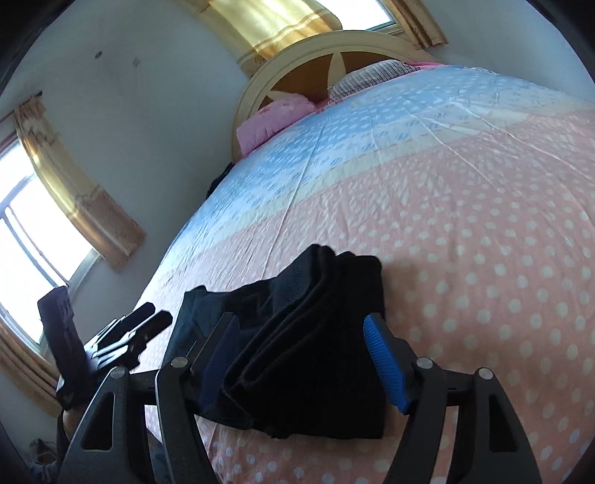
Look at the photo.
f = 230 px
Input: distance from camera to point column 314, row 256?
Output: approximately 0.176 m
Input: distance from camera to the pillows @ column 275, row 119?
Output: approximately 1.234 m
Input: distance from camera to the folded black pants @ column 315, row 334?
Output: approximately 0.137 m
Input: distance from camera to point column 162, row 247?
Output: approximately 1.607 m
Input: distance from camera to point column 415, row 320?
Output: approximately 0.138 m
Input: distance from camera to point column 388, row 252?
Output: approximately 0.196 m
